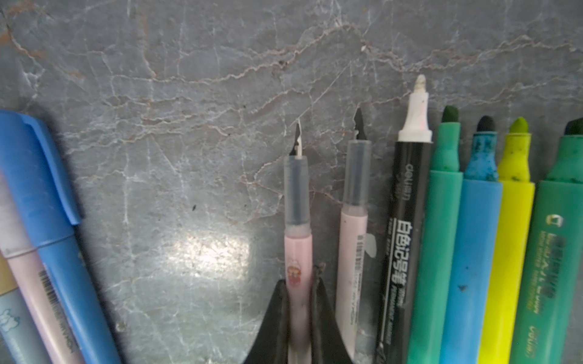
Input: How far must the end effector move forward until its tips are level with the black marker at x=407, y=227?
Output: 0.6 centimetres
Input: how far is the black marker at x=407, y=227 off the gripper line vertically in the hand cam
Output: up: 3.0 centimetres
Input: how much sideways and how much vertical for the gripper to target the pink pen barrel at x=298, y=240
Output: right: 0.1 centimetres / up: 2.8 centimetres
Input: Please report the left/right offset of the black marker at x=407, y=227 from the gripper.
Output: right: 4.7 centimetres
